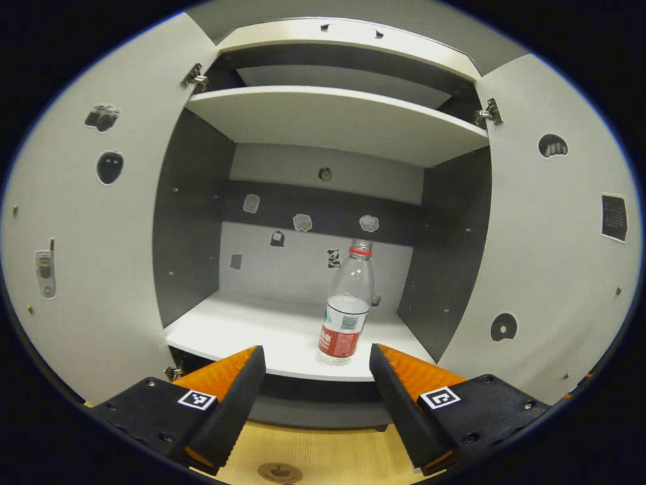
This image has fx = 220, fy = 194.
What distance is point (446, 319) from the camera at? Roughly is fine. around 0.31 meters
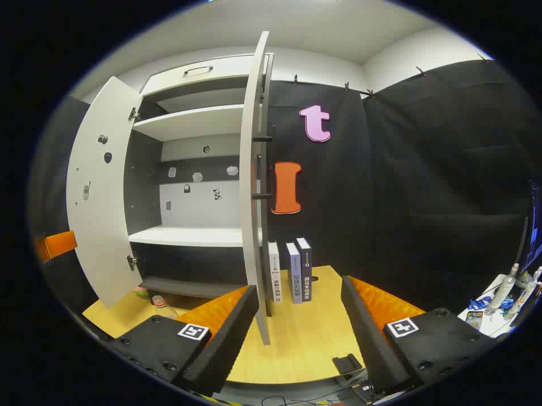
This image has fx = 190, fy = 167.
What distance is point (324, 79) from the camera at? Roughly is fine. around 1.11 meters
